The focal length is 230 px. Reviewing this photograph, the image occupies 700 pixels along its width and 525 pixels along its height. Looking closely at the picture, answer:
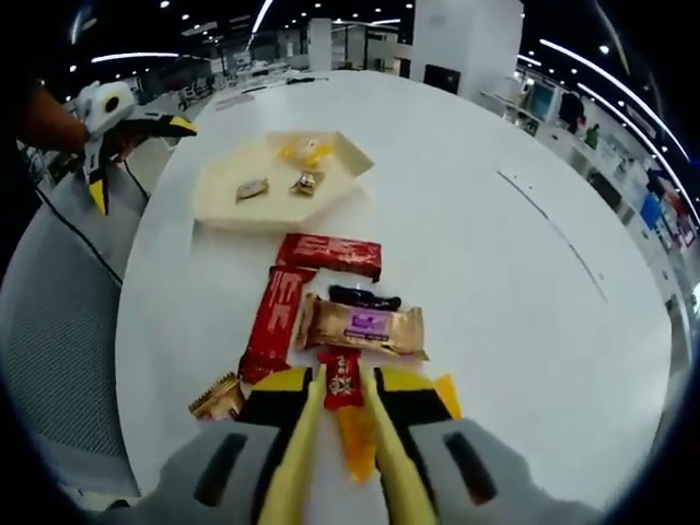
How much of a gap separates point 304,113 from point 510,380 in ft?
1.982

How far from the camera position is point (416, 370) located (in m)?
0.139

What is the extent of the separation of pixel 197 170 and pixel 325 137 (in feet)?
0.733

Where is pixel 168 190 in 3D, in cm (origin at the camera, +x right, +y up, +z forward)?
(-28.4, 12.4, 27.5)

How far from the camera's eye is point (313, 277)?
17.9 cm

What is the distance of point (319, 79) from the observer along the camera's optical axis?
86.2 centimetres

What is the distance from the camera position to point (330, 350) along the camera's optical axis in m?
0.139

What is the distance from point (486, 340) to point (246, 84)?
4.980 ft

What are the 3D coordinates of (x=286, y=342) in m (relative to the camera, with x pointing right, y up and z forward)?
(-0.038, -0.048, 0.138)

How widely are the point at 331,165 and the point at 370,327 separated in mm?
213

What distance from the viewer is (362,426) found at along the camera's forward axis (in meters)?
0.113

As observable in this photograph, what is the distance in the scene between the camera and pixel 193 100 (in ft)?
13.008

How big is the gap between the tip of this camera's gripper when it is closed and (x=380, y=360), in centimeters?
2.0

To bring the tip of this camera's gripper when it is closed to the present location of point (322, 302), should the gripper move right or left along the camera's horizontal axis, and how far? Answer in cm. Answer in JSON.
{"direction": "left", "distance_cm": 2.6}

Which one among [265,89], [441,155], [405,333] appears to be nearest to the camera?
[405,333]

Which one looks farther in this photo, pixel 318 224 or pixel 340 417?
pixel 318 224

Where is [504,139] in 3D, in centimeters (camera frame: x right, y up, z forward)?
(44.4, 35.8, 45.1)

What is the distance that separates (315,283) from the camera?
17.8 cm

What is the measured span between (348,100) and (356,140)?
340 mm

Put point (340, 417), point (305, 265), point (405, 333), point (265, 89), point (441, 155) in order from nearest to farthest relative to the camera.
point (340, 417) → point (405, 333) → point (305, 265) → point (441, 155) → point (265, 89)

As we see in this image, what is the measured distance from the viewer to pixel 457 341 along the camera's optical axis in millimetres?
150

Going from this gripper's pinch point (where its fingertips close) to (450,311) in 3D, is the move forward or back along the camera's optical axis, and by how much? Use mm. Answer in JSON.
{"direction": "forward", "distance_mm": 38}

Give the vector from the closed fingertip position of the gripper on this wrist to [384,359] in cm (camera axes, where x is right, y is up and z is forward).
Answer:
(1.5, -0.6, 1.6)

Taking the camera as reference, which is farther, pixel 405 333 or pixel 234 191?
pixel 234 191

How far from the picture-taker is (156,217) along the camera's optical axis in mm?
237

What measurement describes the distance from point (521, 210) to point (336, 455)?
0.355 m

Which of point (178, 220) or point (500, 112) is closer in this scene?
point (178, 220)
